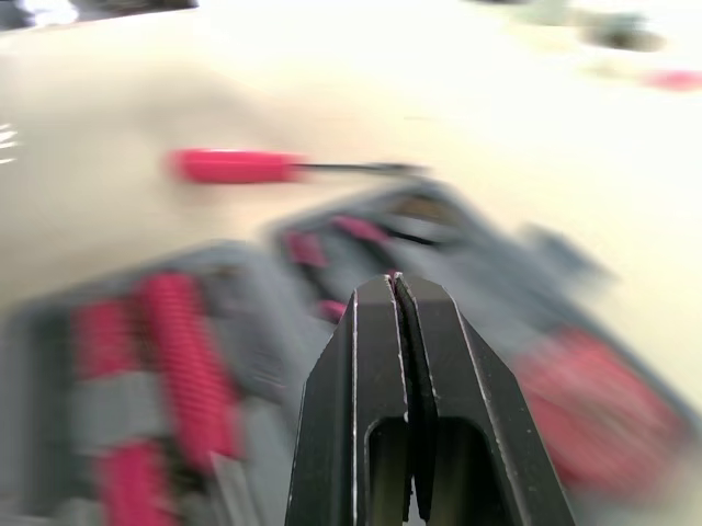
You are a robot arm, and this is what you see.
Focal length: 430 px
Question: will need to grip the red bit strip at [201, 393], how wide is it
In mm, please.
Answer: 24

Question: If you stretched a string from the red bit strip at [201, 393] straight to the screwdriver at [199, 164], how long would it be? In mm, please.
Answer: 182

